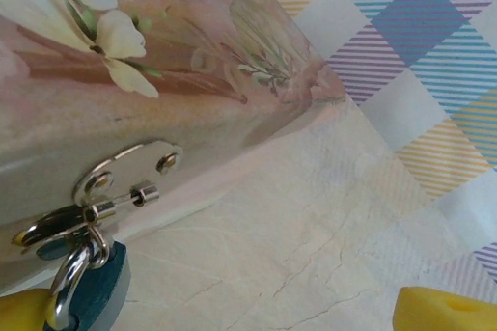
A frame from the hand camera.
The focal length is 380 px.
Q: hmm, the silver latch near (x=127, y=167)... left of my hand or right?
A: Left.
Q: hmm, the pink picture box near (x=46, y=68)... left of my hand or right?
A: Left.
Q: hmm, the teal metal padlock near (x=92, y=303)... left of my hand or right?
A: Left.
